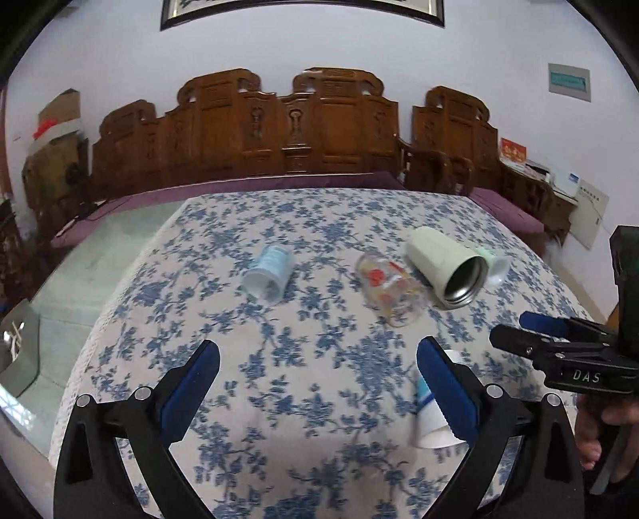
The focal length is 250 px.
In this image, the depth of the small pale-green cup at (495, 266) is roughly 35.3cm.
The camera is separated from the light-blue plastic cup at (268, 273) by 31.2cm.
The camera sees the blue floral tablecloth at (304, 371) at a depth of 25.4cm.
